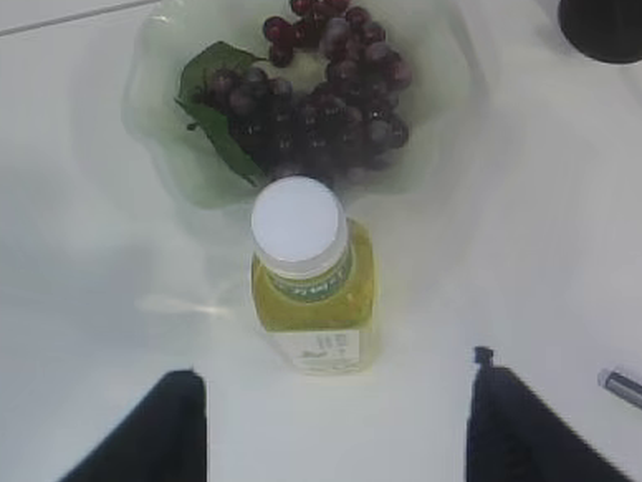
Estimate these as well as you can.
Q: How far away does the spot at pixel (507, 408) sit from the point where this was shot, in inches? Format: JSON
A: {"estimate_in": 4.1}
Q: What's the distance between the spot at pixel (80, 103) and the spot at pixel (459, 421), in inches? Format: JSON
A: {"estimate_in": 13.8}
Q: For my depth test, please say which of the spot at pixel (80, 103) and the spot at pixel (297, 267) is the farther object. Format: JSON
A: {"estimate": "spot at pixel (80, 103)"}
